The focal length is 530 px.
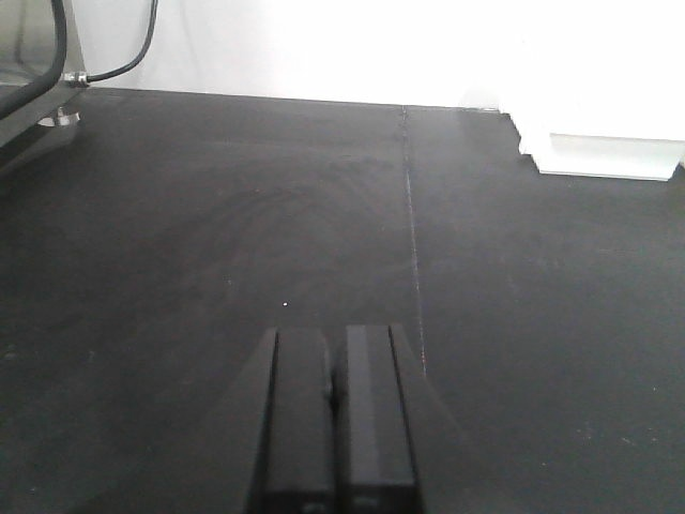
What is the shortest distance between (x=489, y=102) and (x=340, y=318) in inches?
19.11

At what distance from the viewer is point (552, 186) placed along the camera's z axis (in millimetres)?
527

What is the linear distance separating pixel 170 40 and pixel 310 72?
0.642 ft

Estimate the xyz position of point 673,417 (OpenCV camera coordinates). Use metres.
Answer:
(0.190, 0.101, 0.292)

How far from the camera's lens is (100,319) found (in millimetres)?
348

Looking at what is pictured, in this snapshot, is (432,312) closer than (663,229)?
Yes

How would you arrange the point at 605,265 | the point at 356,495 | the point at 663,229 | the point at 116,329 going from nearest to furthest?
the point at 356,495 → the point at 116,329 → the point at 605,265 → the point at 663,229

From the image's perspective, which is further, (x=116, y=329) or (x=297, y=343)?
(x=116, y=329)

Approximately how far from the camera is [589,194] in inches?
20.30

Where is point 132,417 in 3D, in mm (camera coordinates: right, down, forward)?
(-106, 98, 283)

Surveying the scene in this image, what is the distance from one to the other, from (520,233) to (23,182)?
465 millimetres

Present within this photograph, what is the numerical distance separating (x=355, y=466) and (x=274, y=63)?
2.323 ft

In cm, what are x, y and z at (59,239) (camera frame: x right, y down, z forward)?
(-21.9, 0.4, 42.7)

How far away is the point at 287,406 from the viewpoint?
0.086 meters

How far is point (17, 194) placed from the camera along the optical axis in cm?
49.0

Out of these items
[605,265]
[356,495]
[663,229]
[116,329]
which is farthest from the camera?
[663,229]

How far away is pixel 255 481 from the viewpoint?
0.068 m

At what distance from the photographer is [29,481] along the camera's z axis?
0.250 metres

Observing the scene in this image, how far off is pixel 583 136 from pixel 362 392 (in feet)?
1.624

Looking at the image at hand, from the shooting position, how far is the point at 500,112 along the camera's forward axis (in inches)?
27.76

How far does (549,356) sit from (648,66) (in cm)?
52.4

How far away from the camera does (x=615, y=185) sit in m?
0.530

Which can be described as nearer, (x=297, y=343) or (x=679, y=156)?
(x=297, y=343)
